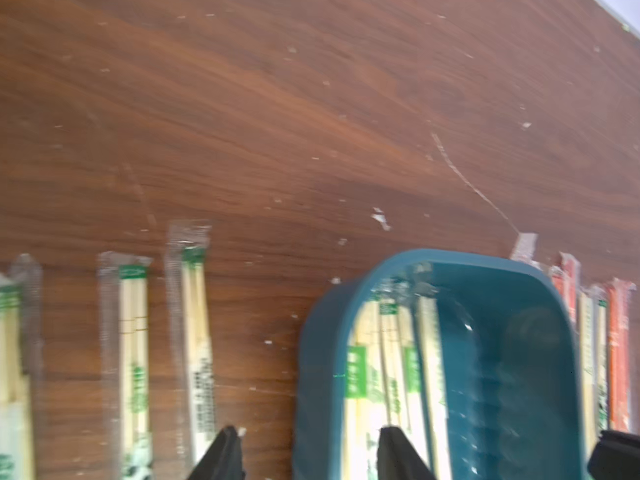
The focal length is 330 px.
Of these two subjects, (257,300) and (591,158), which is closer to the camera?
(257,300)

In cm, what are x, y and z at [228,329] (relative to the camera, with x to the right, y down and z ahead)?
(-4.7, 4.4, 17.0)

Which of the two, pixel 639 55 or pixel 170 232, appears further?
pixel 639 55

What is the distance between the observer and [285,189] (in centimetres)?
19.6

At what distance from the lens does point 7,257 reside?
0.431 ft

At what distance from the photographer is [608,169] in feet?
1.28

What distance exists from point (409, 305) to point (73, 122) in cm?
20.7

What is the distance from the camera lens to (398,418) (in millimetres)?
202

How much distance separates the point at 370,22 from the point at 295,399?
0.801 feet

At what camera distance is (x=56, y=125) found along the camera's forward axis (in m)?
0.15

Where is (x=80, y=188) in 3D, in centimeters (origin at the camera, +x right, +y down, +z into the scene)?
(-10.9, -2.2, 14.7)

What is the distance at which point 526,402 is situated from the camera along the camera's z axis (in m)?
0.21

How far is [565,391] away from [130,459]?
0.23 metres

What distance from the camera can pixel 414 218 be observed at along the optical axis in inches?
9.49

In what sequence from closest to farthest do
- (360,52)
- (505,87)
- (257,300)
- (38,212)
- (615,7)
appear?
1. (38,212)
2. (257,300)
3. (360,52)
4. (505,87)
5. (615,7)

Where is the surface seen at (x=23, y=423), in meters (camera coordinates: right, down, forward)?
(-0.117, 0.067, 0.125)

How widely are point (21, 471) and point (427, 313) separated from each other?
0.717 ft

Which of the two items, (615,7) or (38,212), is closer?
(38,212)

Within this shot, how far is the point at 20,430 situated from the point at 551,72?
19.18 inches

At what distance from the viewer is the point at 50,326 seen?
0.14m

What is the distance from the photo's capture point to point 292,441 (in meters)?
0.18

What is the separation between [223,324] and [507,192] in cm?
26.1

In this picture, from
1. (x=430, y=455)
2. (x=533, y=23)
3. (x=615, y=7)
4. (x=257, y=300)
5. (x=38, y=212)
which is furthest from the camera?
(x=615, y=7)
